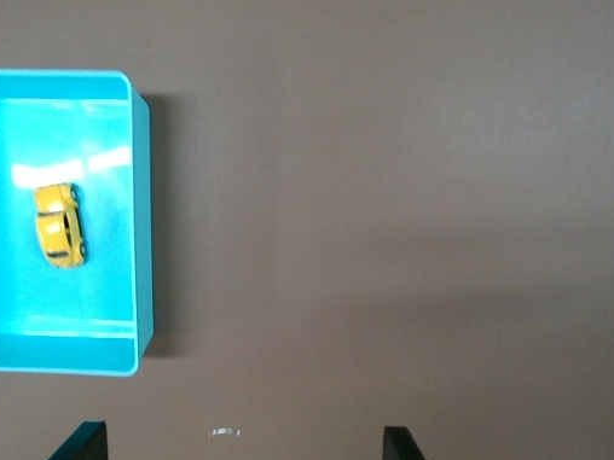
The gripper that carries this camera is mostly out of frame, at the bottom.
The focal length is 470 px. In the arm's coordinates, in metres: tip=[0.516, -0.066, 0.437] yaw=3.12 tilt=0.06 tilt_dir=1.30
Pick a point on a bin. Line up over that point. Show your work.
Bin: at (143, 221)
Spot straight below the gripper: (272, 275)
Offset right in the image ≈ -0.149 m
Offset up in the image ≈ 0.072 m
Image right, in the arm's axes = (cos(yaw), sin(yaw)) = (cos(3.12), sin(3.12)) = (-1.000, 0.022)
Image up, in the arm's axes = (-sin(yaw), cos(yaw)) = (-0.022, -1.000)
Move = offset right * image right + offset up * image up = -0.149 * (-1.000, 0.022) + 0.072 * (-0.022, -1.000) = (0.147, -0.075) m
New position = tip + move = (0.516, -0.066) + (0.147, -0.075) = (0.663, -0.141) m
Distance to move = sqrt(0.147^2 + (-0.075)^2) = 0.165 m
Already lined up (within 0.02 m)? 0.165 >= 0.02, so no
